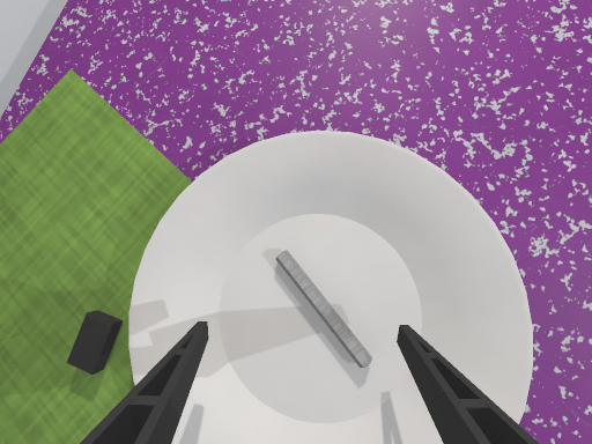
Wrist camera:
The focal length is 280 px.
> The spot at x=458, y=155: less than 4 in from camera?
No
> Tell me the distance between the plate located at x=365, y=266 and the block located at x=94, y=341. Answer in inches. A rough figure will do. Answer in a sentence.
Going straight from the plate located at x=365, y=266 to the block located at x=94, y=341 covers 6 in.
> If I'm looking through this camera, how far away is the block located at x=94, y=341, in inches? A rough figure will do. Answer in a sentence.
Seen from the camera, the block located at x=94, y=341 lies at a depth of 6 in.
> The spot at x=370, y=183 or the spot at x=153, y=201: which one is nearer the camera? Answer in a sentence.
Of the two, the spot at x=370, y=183 and the spot at x=153, y=201, the one nearest the camera is the spot at x=370, y=183.
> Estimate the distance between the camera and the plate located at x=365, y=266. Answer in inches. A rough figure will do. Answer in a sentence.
The estimated depth of the plate located at x=365, y=266 from the camera is 6 in.
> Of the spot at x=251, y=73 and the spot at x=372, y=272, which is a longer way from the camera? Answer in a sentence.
Of the spot at x=251, y=73 and the spot at x=372, y=272, the camera is farther from the spot at x=251, y=73.
